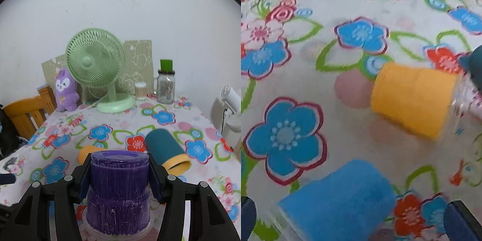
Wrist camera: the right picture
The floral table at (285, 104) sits 9.6 in from the camera.
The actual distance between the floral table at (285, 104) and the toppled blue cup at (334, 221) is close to 6.1 in.
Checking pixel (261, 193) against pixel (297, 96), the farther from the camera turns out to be pixel (297, 96).
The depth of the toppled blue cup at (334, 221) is 5.2 in.
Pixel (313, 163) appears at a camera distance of 8.4 in.
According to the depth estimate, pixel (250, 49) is 11.3 in from the camera.
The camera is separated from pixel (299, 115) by 9.4 in.
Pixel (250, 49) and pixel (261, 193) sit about 7.9 in from each other.
